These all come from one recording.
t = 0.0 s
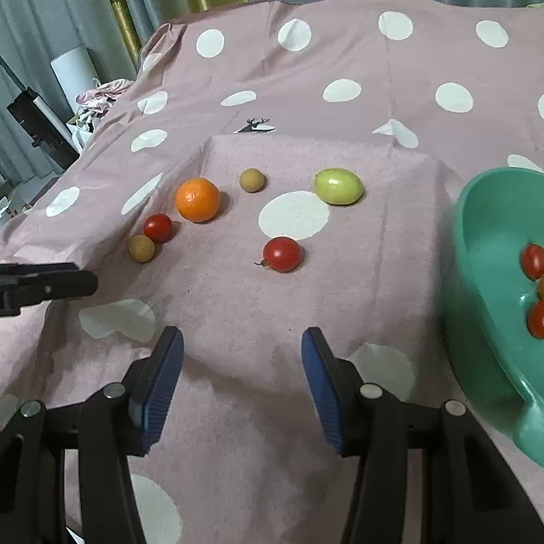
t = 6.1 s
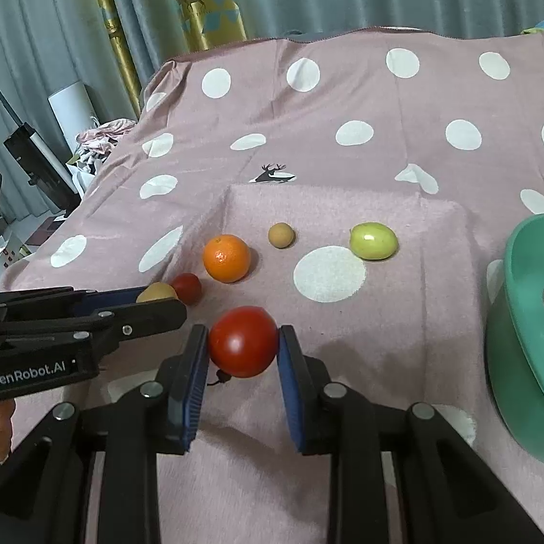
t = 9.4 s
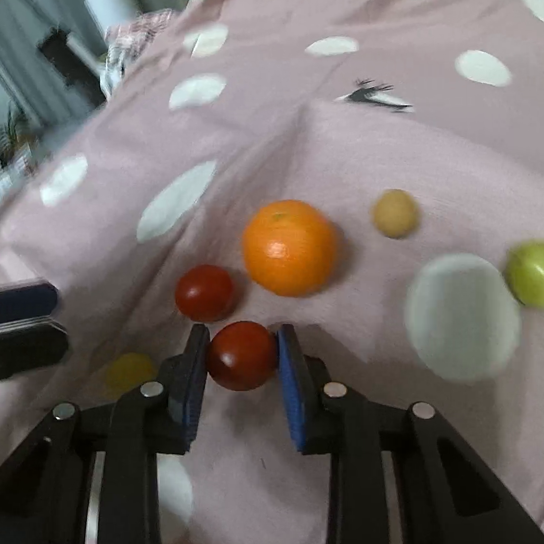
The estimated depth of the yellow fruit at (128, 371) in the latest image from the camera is 5 in.
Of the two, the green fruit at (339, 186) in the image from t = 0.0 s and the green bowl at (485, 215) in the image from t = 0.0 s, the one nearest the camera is the green bowl.
